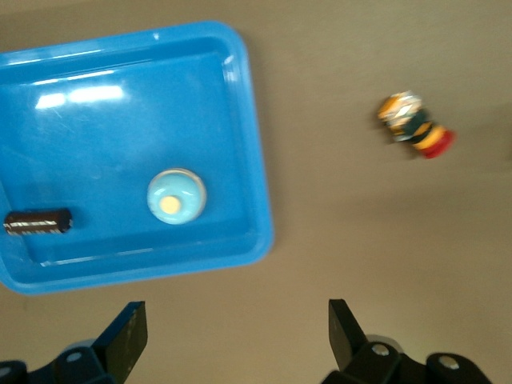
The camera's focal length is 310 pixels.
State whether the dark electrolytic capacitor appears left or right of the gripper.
Left.
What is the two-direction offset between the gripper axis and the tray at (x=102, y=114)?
Left by 161 mm, then up by 126 mm.
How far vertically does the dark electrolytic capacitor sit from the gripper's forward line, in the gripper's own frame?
Up by 6 mm.
